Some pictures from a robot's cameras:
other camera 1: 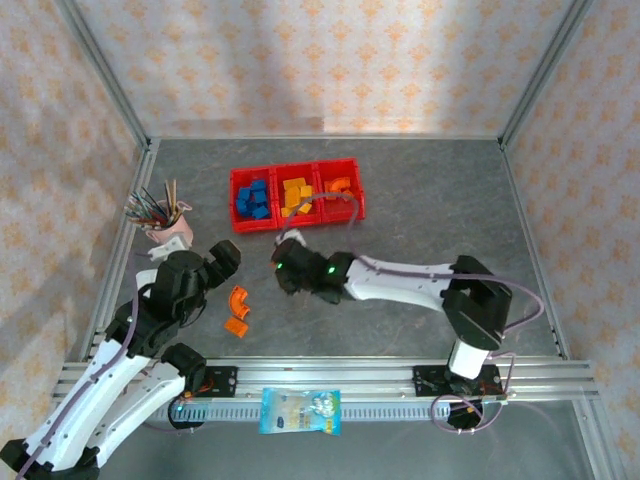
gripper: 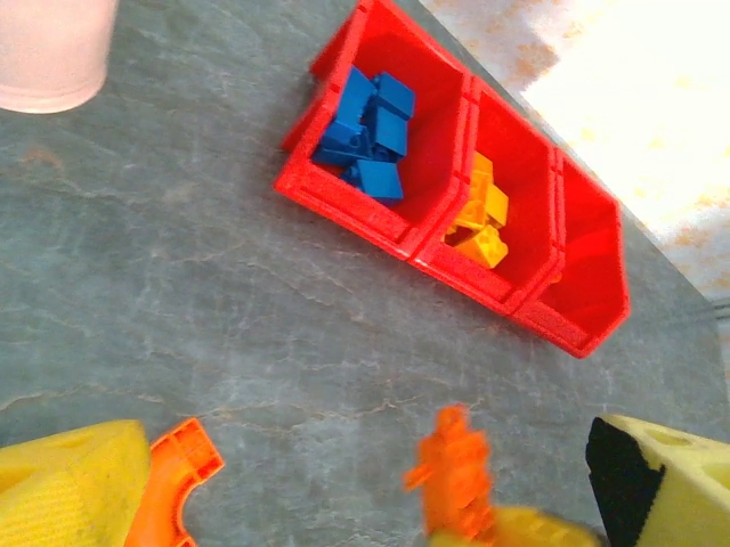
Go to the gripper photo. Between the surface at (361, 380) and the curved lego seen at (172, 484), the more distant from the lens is the surface at (361, 380).
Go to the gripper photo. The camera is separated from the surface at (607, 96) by 0.596 metres.
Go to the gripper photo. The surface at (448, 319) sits 0.404 metres from the camera.
